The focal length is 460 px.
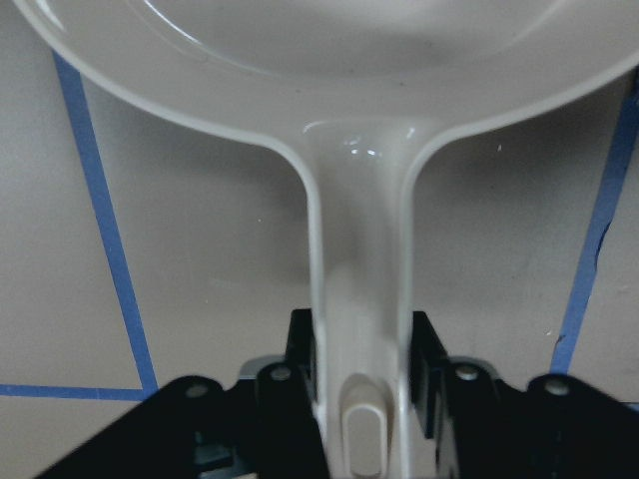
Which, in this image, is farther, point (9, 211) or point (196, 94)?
point (9, 211)

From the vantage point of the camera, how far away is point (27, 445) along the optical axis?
0.295m

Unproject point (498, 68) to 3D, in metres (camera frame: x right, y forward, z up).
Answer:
(0.062, 0.165, 0.061)

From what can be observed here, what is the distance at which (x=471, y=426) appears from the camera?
0.089 m

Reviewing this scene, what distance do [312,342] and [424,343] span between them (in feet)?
0.106

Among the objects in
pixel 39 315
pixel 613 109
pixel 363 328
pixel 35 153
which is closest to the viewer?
pixel 363 328

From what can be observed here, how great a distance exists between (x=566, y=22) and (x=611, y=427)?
0.133 m

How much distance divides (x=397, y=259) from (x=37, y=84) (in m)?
0.179

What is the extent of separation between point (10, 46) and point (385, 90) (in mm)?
166

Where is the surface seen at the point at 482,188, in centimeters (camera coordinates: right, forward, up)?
(7.3, 21.3, 2.3)

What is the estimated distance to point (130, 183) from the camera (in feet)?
0.730

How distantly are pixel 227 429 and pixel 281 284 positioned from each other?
141 mm

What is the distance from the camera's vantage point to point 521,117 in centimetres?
13.5

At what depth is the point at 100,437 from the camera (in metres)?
0.089

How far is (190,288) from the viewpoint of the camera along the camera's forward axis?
0.795 ft

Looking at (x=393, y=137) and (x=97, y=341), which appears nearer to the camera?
(x=393, y=137)

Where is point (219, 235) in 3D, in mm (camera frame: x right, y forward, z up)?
(-52, 230, 2)

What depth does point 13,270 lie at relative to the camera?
0.801ft

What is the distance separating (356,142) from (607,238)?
5.59 inches

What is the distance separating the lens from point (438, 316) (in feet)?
0.782

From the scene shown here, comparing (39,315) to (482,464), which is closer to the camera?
(482,464)

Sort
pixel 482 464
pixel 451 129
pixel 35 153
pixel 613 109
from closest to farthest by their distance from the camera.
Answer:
1. pixel 482 464
2. pixel 451 129
3. pixel 613 109
4. pixel 35 153

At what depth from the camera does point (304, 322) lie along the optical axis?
144mm
